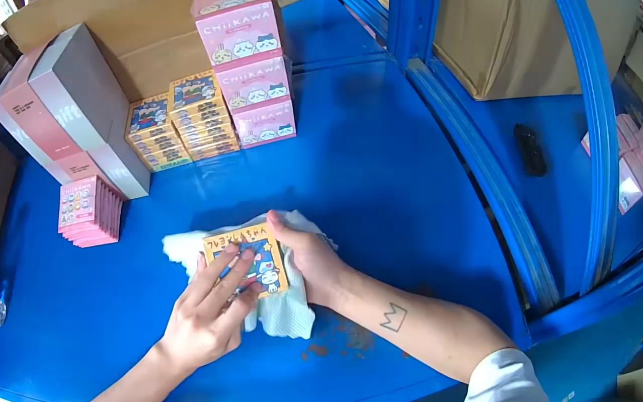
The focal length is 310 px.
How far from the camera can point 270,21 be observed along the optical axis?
0.315 meters

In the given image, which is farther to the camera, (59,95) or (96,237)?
(96,237)

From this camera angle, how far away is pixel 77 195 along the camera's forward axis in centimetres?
34.8

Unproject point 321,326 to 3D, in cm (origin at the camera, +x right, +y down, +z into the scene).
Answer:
(0.5, 15.0, 35.1)

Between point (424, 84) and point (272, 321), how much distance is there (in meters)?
0.527

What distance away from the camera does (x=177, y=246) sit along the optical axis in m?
0.338

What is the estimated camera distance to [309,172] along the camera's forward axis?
0.459 metres

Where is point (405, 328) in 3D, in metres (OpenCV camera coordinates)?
(0.096, 0.134, 0.305)

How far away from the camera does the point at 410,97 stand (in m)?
0.568

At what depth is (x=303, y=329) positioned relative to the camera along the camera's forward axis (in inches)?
13.57

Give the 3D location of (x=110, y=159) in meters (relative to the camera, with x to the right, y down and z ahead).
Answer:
(-0.290, -0.058, 0.355)

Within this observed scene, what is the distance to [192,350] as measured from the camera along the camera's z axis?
0.887ft

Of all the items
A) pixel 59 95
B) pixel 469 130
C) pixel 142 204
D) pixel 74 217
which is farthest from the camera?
pixel 469 130

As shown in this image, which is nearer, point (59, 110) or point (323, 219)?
point (59, 110)

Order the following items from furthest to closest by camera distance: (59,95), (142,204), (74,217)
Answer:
(142,204)
(74,217)
(59,95)

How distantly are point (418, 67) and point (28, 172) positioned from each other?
930mm

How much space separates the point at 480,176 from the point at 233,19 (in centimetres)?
42.9

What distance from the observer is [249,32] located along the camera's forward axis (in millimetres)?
319

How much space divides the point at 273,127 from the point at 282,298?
10.33 inches

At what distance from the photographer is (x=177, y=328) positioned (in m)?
0.276

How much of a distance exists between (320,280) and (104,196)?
0.339 metres

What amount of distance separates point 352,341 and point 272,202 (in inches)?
8.64
